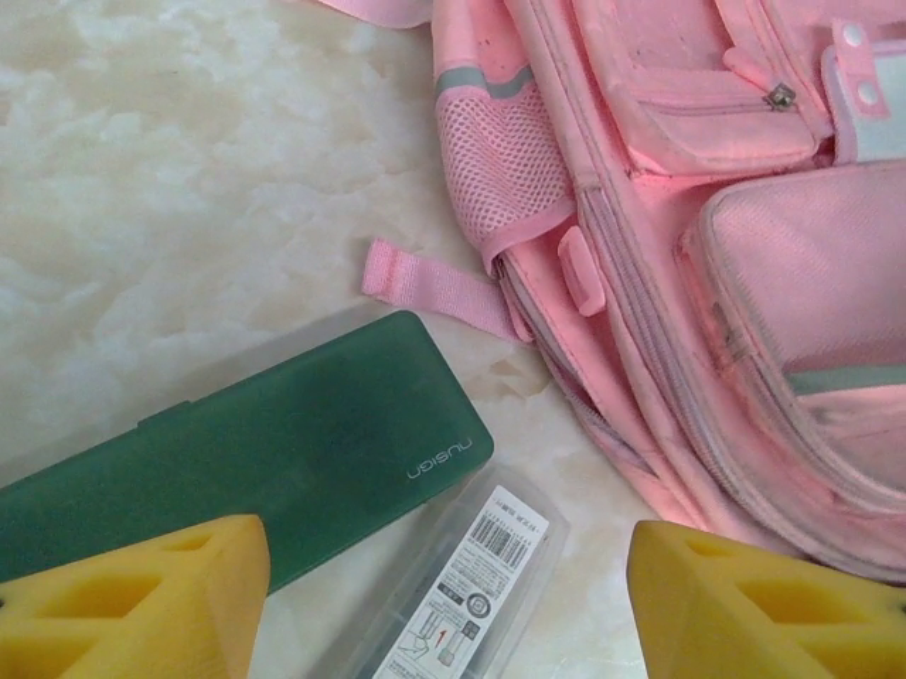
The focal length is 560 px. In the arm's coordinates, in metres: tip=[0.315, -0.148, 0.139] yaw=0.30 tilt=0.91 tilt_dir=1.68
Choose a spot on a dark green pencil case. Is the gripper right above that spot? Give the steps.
Dark green pencil case: at (241, 467)
Spot straight below the gripper: (368, 576)
Error right in the image ≈ -0.048 m
Error up in the image ≈ 0.032 m
Image right, in the arm's axes = (cos(yaw), sin(yaw)) = (cos(0.30), sin(0.30)) = (0.955, 0.296)
Image up, in the arm's axes = (-sin(yaw), cos(yaw)) = (-0.296, 0.955)
Move = error right × image right + error up × image up = -0.048 × (0.955, 0.296) + 0.032 × (-0.296, 0.955) = (-0.055, 0.016) m
New position = tip + move = (0.315, -0.148) + (-0.055, 0.016) = (0.260, -0.132) m
Length of the move = √((-0.055)² + 0.016²) = 0.057 m
Lined up (within 0.02 m)? 0.057 ≥ 0.02, so no
